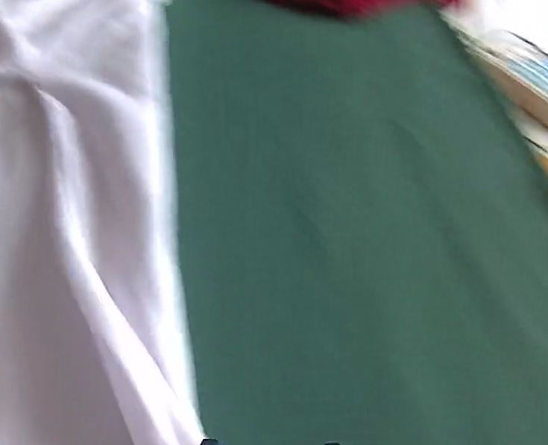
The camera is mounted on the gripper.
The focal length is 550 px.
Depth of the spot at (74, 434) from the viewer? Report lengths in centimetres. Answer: 16.5 cm.
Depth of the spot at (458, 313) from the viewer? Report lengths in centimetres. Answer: 21.6 cm.
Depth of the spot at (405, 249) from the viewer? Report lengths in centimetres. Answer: 24.2 cm.
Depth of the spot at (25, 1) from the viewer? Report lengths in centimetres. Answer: 42.5 cm.
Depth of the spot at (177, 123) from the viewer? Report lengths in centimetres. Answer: 30.8 cm.
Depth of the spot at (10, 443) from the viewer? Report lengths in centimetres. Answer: 16.0 cm.
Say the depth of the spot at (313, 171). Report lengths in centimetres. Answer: 27.9 cm from the camera.
